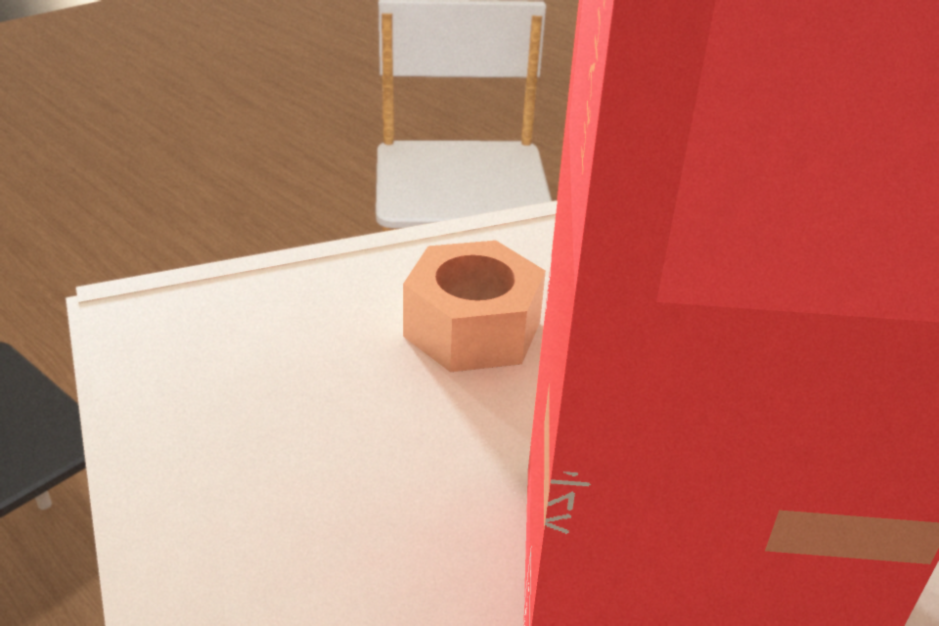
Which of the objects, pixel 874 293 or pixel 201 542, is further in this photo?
pixel 201 542

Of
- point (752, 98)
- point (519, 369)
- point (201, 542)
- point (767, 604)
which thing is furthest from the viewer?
point (519, 369)

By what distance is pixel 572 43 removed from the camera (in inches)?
176.07

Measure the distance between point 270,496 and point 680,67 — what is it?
6.55 inches

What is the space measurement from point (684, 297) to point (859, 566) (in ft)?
0.22

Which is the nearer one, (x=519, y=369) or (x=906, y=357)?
(x=906, y=357)

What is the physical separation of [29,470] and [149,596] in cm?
153.2

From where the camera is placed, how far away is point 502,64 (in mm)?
2468

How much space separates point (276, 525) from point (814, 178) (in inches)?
6.33

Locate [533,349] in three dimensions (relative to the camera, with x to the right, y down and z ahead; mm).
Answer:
(20, 11, 292)

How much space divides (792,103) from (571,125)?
5.9cm

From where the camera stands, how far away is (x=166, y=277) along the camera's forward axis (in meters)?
0.31

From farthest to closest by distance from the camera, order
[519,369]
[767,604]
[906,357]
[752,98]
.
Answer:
[519,369] > [767,604] > [906,357] > [752,98]

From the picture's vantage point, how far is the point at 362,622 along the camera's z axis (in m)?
0.21

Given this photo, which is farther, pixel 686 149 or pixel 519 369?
pixel 519 369

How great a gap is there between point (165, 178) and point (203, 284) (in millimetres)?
3177

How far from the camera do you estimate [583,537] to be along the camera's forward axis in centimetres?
16.5

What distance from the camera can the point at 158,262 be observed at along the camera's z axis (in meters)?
2.89

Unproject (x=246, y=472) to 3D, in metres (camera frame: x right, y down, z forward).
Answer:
(-0.058, 0.042, 0.246)

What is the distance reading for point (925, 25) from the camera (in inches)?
4.26

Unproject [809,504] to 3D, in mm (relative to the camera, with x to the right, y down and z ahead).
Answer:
(56, 32, 156)

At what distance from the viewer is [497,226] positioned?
0.35 meters

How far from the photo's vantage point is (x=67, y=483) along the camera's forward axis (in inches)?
85.26
